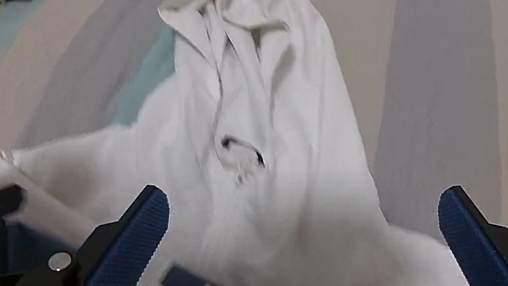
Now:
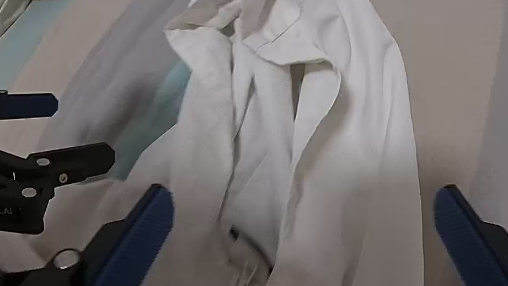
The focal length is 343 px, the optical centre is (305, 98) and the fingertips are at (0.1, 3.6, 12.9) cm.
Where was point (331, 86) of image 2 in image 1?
[283, 39]
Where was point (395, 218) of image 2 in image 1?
[339, 124]
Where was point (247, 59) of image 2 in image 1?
[222, 26]
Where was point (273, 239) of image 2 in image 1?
[257, 139]
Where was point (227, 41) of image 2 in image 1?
[202, 18]
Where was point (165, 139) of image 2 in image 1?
[166, 84]
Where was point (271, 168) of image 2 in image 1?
[249, 93]
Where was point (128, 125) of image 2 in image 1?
[122, 87]
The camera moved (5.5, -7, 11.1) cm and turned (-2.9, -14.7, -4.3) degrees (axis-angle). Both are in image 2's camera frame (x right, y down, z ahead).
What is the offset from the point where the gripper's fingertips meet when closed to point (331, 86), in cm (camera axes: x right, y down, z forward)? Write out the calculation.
Match in image 1: (283, 39)
Lens distortion: small
Corrected for the turn = (283, 39) rotated by (2.9, 14.7, 4.3) degrees = (377, 21)
Shift in y = 21 − 86 = -65 px
Pixels from centre = 21 − 98 = -77 px
Depth = (focal length × move down − pixels from centre × move ahead) / shift = (343 × (-7) − (-77) × 11.1) / (-65) = (-2401 − (-854.7)) / (-65) = -1546.3 / (-65) = 23.8 cm
Right of the camera = (x − centre x) × depth / focal length = (331 − 305) × 23.8 / 343 = 1.8 cm
Down from the camera = (y − centre y) × depth / focal length = (86 − 98) × 23.8 / 343 = -0.8 cm
From the fingertips = (right, down, depth) − fingertips = (1.8, -0.8, 23.8) − (0.1, 3.6, 12.9) = (1.7, -4.4, 10.9) cm
If I closed now, would that point be between the fingertips? no
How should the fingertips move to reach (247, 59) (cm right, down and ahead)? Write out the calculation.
Match in image 1: (222, 26)
Lens distortion: small
Corrected for the turn = (222, 26) rotated by (2.9, 14.7, 4.3) degrees = (317, 7)
Shift in x = 317 − 247 = 70 px
Pixels from centre = 317 − 305 = 12 px
Depth = (focal length × move right − pixels from centre × move ahead) / shift = (343 × 5.5 − 12 × 11.1) / 70 = (1886.5 − 133.2) / 70 = 1753.3 / 70 = 25.0 cm
Right of the camera = (x − centre x) × depth / focal length = (247 − 305) × 25.0 / 343 = -4.2 cm
Down from the camera = (y − centre y) × depth / focal length = (59 − 98) × 25.0 / 343 = -2.8 cm
From the fingertips = (right, down, depth) − fingertips = (-4.2, -2.8, 25.0) − (0.1, 3.6, 12.9) = (-4.3, -6.4, 12.1) cm
If I closed now, would that point be between the fingertips? no
